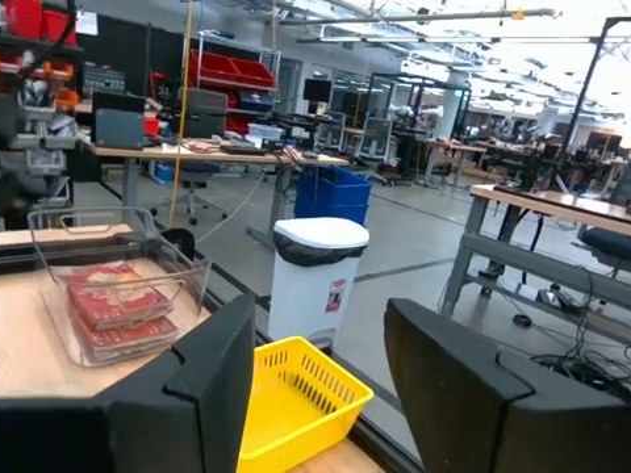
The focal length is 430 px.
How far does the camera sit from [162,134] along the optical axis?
8.843 feet

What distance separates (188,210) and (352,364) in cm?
221.6

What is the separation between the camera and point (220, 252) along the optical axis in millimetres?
3125

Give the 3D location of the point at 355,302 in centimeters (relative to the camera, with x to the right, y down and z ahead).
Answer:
(25.1, 42.9, 277.8)

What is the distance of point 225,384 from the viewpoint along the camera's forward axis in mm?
71

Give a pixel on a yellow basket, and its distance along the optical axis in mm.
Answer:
(295, 388), 465 mm

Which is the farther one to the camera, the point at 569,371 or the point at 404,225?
the point at 404,225

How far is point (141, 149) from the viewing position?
227.1 cm

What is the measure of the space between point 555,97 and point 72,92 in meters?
5.575

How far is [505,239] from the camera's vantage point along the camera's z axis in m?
3.033

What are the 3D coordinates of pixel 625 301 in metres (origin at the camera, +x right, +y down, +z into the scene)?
(1.492, 0.316, 2.182)

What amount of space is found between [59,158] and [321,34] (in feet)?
15.171

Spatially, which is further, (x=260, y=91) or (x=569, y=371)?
(x=260, y=91)

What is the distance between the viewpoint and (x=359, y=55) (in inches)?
238.89

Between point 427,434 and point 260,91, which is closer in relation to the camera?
point 427,434

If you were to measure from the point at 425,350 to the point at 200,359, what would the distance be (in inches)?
1.68

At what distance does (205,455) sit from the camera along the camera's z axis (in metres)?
0.061

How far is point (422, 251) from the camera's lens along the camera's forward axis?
13.379ft
